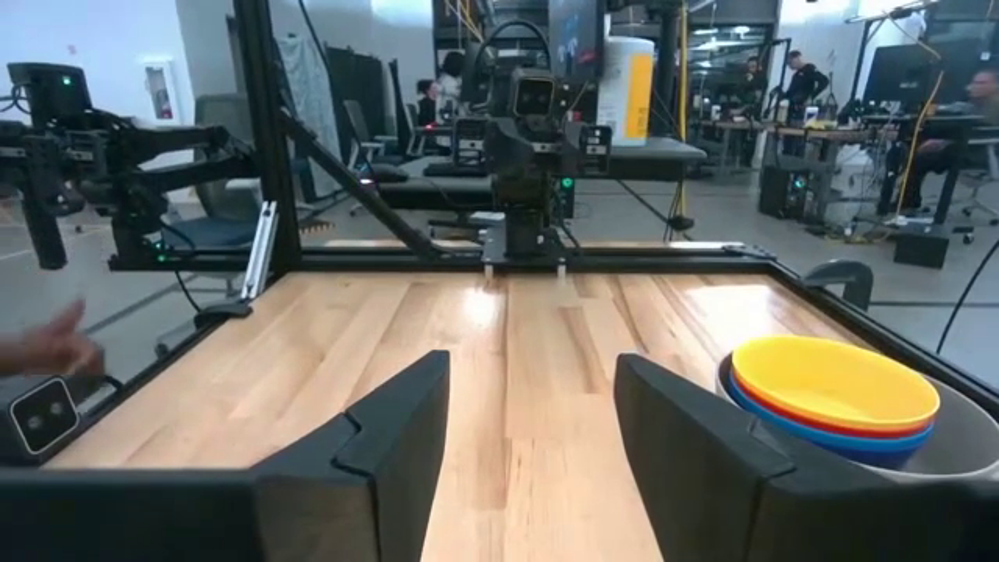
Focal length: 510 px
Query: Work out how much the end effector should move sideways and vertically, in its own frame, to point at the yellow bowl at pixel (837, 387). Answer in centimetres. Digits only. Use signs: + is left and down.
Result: [-24.7, 15.1]
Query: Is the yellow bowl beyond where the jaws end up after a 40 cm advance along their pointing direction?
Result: no
